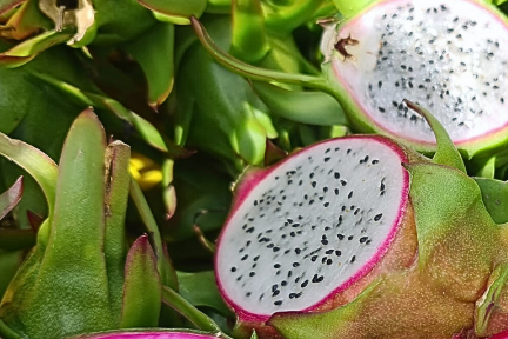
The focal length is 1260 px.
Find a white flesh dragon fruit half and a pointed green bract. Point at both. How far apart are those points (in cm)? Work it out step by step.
White flesh dragon fruit half: pixel (372, 258), depth ≈ 36.6 cm
Pointed green bract: pixel (141, 287), depth ≈ 37.6 cm
Difference across the image ≈ 6.9 cm
Depth difference = 37.6 - 36.6 = 1.0 cm
Distance = √(difference across the image² + depth difference²) = √(6.9² + 1.0²) = 7.0 cm
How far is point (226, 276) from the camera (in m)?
0.413
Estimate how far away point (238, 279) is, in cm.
40.9
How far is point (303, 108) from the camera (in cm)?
42.7
